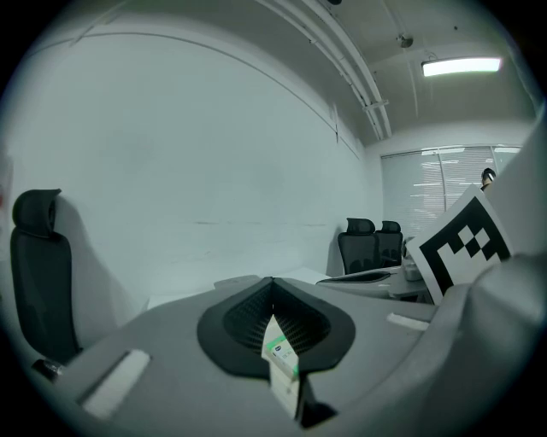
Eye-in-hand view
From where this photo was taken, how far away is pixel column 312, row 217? approx. 100.0cm
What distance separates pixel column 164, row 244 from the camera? approx. 41.6cm
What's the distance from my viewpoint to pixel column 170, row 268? approx. 42.5cm
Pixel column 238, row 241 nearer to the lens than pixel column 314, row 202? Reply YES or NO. YES
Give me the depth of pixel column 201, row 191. approx. 50.9cm
